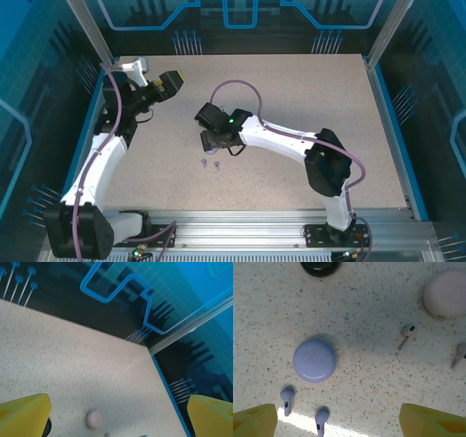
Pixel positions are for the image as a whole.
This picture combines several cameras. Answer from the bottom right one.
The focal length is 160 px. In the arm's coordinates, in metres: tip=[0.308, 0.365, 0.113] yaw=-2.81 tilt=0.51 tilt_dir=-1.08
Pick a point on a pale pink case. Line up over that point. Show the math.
Pale pink case: pixel (445, 293)
Spot straight below the gripper: (345, 384)
Gap right in the image ≈ 0.105 m
Gap up in the image ≈ 0.096 m
Image right, in the arm's axes = (cos(yaw), sin(yaw)) = (cos(-2.81), sin(-2.81)) = (-0.946, -0.326)
Image up, in the arm's axes = (-sin(yaw), cos(yaw)) = (0.326, -0.946)
Move = gap right * image right + gap up * image up = 0.105 * (-0.946, -0.326) + 0.096 * (0.326, -0.946) = (-0.068, -0.125) m
Target = tip + move = (0.308, 0.365) + (-0.068, -0.125) = (0.240, 0.240) m
Distance to move = sqrt((-0.068)^2 + (-0.125)^2) = 0.142 m
Lined up before the move (within 0.02 m)? 0.142 >= 0.02, so no
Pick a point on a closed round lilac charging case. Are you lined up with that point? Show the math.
Closed round lilac charging case: pixel (314, 360)
Spot straight below the gripper: (345, 384)
Gap right in the image ≈ -0.031 m
Gap up in the image ≈ 0.029 m
Image right, in the arm's axes = (cos(yaw), sin(yaw)) = (cos(-2.81), sin(-2.81)) = (-0.946, -0.326)
Image up, in the arm's axes = (-sin(yaw), cos(yaw)) = (0.326, -0.946)
Move = gap right * image right + gap up * image up = -0.031 * (-0.946, -0.326) + 0.029 * (0.326, -0.946) = (0.039, -0.017) m
Target = tip + move = (0.308, 0.365) + (0.039, -0.017) = (0.347, 0.348) m
Distance to move = sqrt(0.039^2 + (-0.017)^2) = 0.043 m
Lined up (within 0.02 m)? 0.043 >= 0.02, so no
